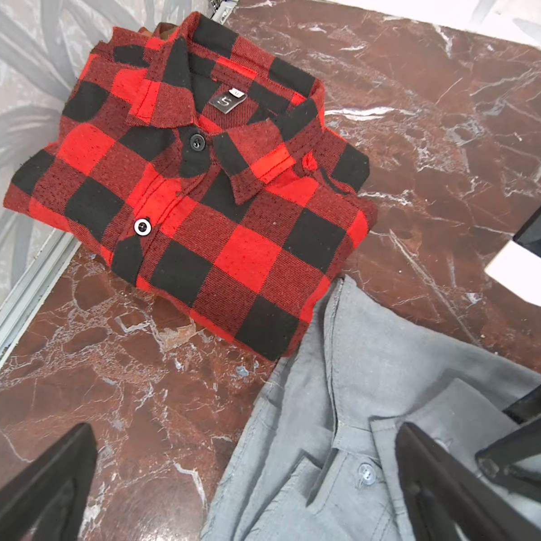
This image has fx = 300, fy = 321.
Question: Width across the red-and-black plaid shirt, please.
a: 0.281 m
b: 0.129 m
c: 0.190 m
Answer: a

Question: Not the pixel distance, the real one: how far is the red-and-black plaid shirt at 218,209 from the button at 143,226?
a: 0.023 m
b: 0.037 m
c: 0.094 m
d: 0.059 m
Answer: d

